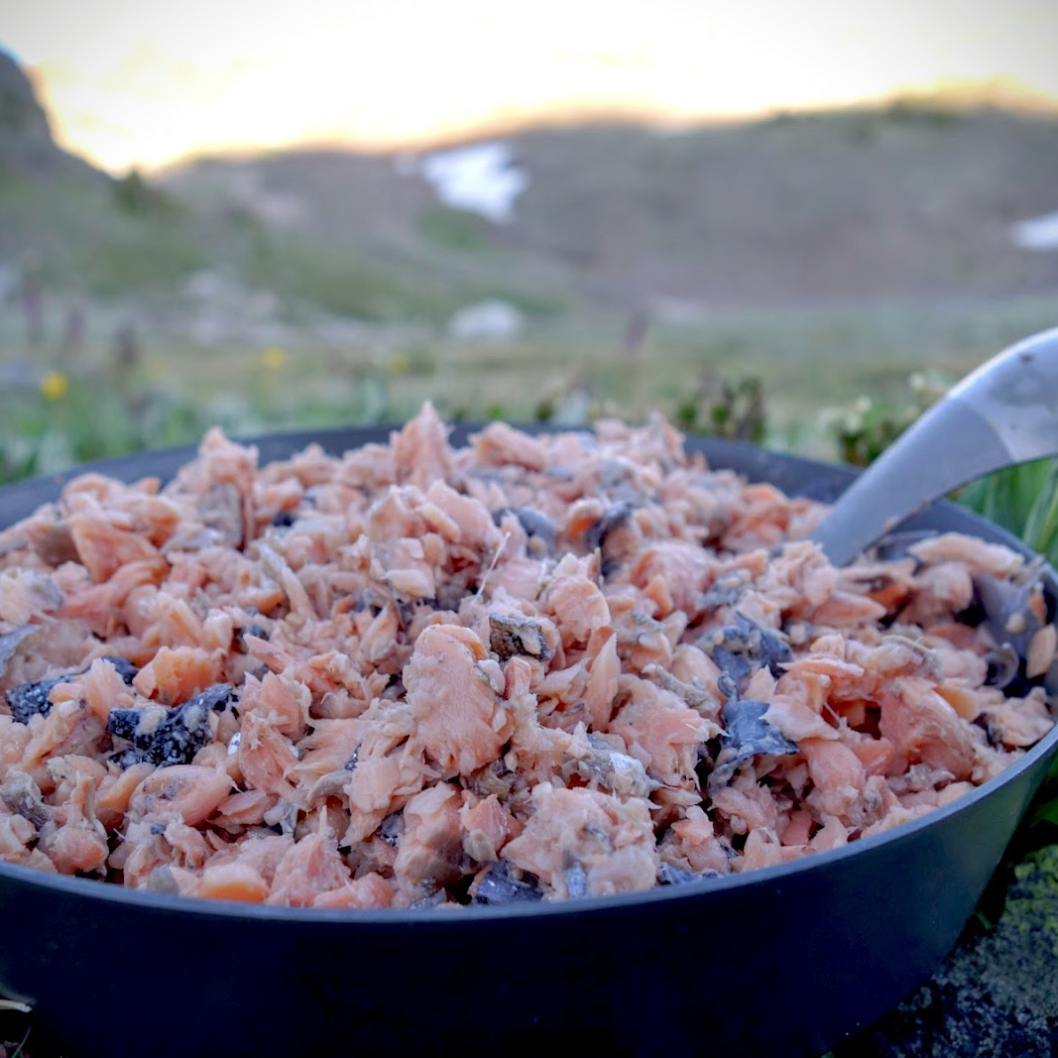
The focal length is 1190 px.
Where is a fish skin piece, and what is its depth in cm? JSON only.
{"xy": [44, 690], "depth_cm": 16.2}
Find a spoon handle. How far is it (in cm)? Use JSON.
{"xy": [911, 476], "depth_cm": 21.1}
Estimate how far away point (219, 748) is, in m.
0.152
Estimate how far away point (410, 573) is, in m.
0.167
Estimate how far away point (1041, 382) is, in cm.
21.1
